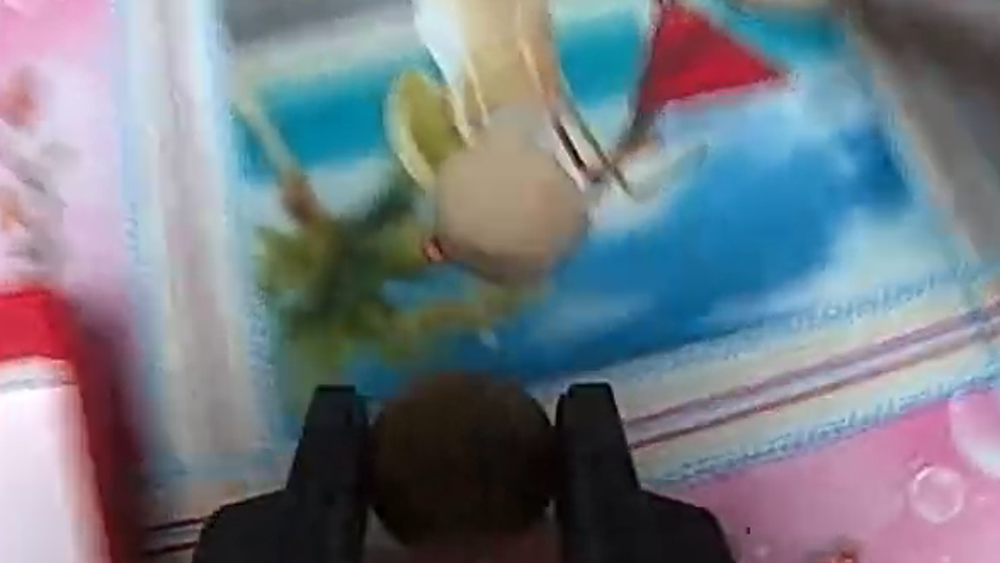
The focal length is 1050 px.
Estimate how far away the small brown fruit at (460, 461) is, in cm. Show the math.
True size ≈ 2.0 cm
Edge pixels: (454, 375), (467, 541)
Size in the image = √((467 − 454)² + (541 − 375)²) = 167 px
Distance = focal length × true size / size in the image = 1050 × 2.0 / 167 = 12.6 cm
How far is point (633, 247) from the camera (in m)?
0.182
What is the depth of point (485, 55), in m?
0.205
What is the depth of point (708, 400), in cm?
16.7
